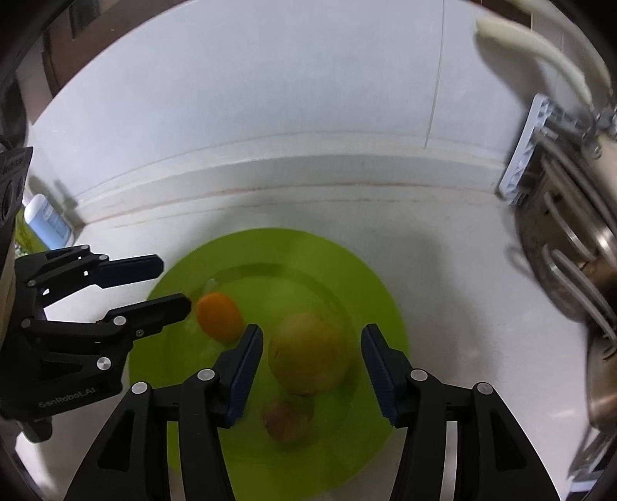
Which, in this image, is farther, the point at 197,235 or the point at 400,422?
the point at 197,235

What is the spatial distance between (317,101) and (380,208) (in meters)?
0.13

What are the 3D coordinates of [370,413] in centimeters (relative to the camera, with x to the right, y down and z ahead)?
(3.7, 9.3, 12.5)

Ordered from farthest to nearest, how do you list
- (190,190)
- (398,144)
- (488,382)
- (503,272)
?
(190,190) > (398,144) > (503,272) > (488,382)

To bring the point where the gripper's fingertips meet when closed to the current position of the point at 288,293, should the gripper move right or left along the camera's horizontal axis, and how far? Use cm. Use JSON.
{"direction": "left", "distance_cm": 2.0}

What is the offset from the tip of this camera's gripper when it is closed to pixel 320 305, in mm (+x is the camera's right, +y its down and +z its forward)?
(6, -5, 53)

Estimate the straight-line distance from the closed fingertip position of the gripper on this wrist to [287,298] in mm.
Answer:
64

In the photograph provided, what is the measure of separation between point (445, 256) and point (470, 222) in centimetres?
7.2

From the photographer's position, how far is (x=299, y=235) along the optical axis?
20.3 cm

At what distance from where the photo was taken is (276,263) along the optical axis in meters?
0.20

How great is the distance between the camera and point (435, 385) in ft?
0.22

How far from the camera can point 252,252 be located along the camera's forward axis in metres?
0.20

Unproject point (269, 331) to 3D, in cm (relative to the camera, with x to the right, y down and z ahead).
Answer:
(-3.2, 5.1, 17.4)

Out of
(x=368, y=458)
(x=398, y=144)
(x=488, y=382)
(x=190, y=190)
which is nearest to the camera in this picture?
(x=368, y=458)

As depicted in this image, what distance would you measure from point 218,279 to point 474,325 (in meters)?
0.23

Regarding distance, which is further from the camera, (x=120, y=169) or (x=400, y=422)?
(x=120, y=169)

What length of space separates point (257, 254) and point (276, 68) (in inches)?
7.19

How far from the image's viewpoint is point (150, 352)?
6.12 inches

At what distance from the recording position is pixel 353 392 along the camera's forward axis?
13.8cm

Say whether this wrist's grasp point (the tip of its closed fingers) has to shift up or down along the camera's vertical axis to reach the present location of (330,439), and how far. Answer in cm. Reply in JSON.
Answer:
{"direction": "down", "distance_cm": 7.4}

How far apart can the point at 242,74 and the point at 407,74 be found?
162 mm

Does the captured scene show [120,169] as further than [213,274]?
Yes

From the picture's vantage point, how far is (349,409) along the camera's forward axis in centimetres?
13.1

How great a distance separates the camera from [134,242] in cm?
25.0

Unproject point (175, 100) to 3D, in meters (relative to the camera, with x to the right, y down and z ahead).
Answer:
(-0.148, -0.179, 0.179)

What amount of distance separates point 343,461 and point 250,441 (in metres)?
0.07

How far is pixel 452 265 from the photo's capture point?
0.20m
